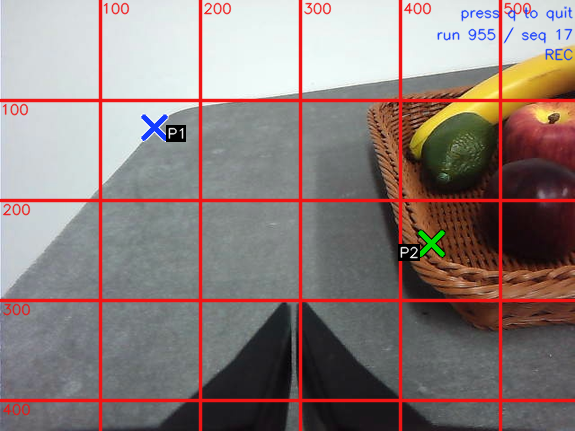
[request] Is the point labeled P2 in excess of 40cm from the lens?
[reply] No.
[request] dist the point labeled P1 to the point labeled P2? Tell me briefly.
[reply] ~63cm
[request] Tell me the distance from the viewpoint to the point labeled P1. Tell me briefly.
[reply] Somewhere near 74cm.
